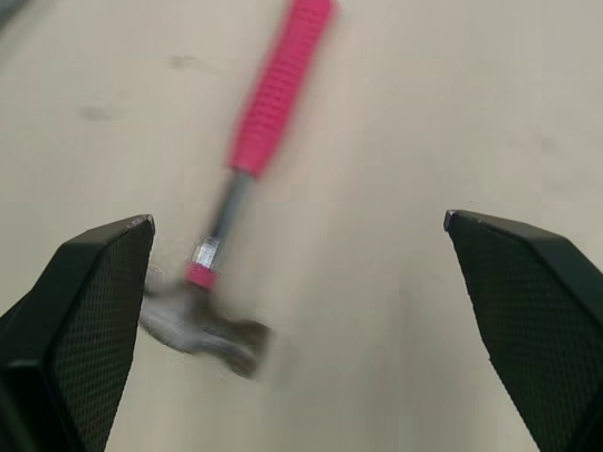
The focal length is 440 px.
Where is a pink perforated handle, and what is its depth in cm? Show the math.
Pixel: (264, 122)
Edge pixels: (262, 73), (299, 88)
Apparent size = sqrt((299 - 262)**2 + (88 - 73)**2) = 40 px
Actual size ~ 1.8 cm
Depth = focal length * actual size / apparent size = 440 * 1.8 / 40 = 19.8 cm
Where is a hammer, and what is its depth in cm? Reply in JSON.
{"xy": [180, 315], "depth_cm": 16.1}
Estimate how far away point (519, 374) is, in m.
0.07
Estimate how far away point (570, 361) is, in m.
0.06
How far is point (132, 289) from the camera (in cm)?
8.8
